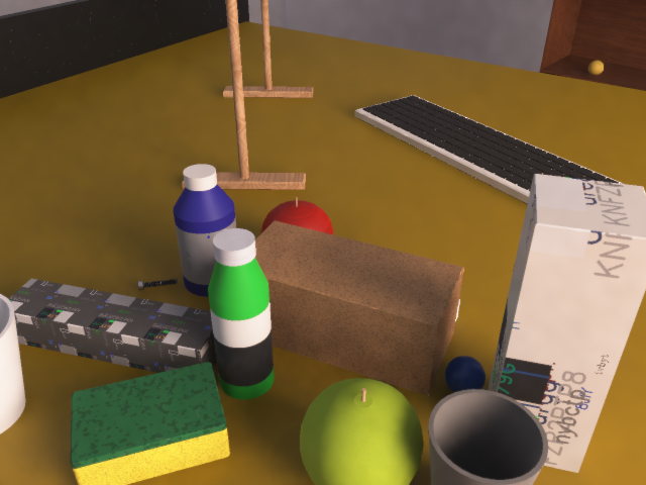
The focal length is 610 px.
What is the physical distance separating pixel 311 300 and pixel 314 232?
0.288 ft

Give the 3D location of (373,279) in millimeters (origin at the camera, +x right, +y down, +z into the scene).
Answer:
(42, 31, 503)

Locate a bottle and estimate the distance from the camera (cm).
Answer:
(240, 316), 44.6 cm

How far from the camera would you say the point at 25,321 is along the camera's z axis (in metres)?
0.529

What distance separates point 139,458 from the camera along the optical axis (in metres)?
0.416

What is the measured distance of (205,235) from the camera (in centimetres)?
56.7

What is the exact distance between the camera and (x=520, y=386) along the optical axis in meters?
0.406

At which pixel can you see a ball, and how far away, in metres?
(464,374), 0.478 metres

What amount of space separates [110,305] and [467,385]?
31.3 centimetres

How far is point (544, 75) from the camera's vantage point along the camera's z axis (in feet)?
3.948

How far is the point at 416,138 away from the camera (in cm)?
90.2

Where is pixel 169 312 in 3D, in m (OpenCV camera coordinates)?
(-0.134, 0.061, 0.528)

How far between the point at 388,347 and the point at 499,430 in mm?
117

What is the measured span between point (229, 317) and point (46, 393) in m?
0.179

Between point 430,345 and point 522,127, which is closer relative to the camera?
point 430,345

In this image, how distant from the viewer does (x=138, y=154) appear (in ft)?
2.909

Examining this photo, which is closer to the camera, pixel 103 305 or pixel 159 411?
pixel 159 411

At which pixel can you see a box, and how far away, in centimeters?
[112, 326], 51.3 centimeters

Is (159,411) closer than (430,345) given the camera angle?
Yes

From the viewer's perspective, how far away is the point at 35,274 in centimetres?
63.8
